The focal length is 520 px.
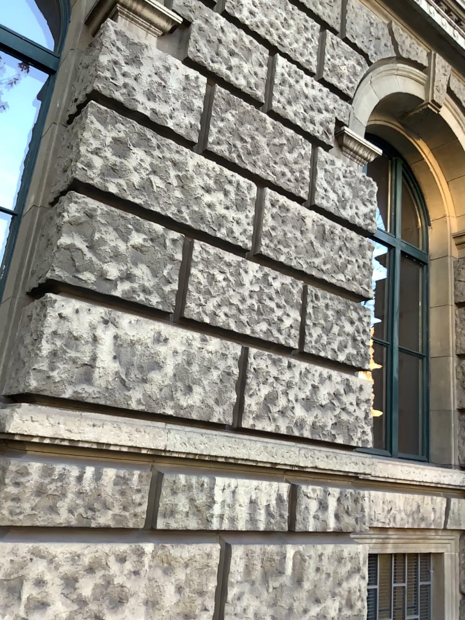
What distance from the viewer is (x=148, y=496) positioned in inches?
93.7

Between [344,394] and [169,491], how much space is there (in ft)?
4.49

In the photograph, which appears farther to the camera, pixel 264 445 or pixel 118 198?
pixel 264 445

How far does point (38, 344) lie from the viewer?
2240mm

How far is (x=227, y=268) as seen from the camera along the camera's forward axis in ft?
9.59

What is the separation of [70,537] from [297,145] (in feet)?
8.82

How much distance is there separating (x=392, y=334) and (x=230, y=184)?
256 cm

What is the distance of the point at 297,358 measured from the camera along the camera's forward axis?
3.14 m

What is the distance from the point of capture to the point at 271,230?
317cm

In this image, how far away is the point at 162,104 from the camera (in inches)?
112

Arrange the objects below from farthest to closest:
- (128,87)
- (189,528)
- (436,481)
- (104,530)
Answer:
(436,481), (128,87), (189,528), (104,530)

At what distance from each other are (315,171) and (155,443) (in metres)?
2.13

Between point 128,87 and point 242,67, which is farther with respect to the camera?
point 242,67

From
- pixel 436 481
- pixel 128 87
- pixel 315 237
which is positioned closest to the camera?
pixel 128 87

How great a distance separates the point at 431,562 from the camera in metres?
4.16

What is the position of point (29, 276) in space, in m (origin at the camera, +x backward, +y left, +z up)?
(-2.58, 1.01, 0.14)

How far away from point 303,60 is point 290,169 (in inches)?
35.4

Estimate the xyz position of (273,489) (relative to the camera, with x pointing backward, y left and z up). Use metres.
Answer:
(-2.83, -0.23, -1.02)

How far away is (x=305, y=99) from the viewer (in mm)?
3619

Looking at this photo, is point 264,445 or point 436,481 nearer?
point 264,445

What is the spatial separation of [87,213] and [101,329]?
573 millimetres

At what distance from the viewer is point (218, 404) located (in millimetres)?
2734

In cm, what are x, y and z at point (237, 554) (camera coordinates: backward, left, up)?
(-262, -3, -128)
